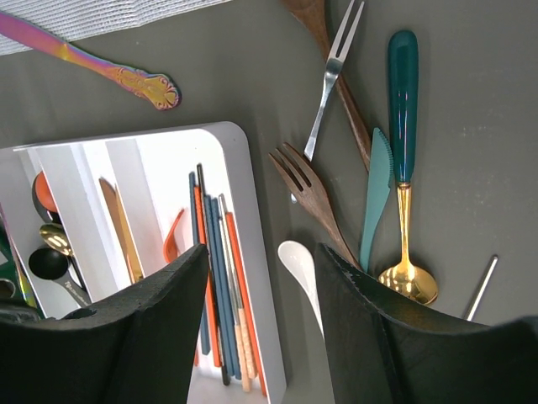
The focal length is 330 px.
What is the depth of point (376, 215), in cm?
21.5
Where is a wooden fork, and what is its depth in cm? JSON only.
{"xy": [296, 172], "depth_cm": 22.3}
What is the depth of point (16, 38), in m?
0.281
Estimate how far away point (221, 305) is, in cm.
29.6
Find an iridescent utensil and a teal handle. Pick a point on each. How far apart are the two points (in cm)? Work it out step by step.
Iridescent utensil: at (157, 88), depth ~ 24.6 cm
Teal handle: at (402, 45), depth ~ 17.6 cm
Offset in the image plane ~ 15.5 cm
Depth offset = 24.6 - 17.6 = 7.0 cm
Distance = sqrt(offset in the image plane**2 + depth offset**2) = sqrt(15.5**2 + 7.0**2) = 17.0 cm
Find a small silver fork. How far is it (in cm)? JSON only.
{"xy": [334, 62], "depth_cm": 19.0}
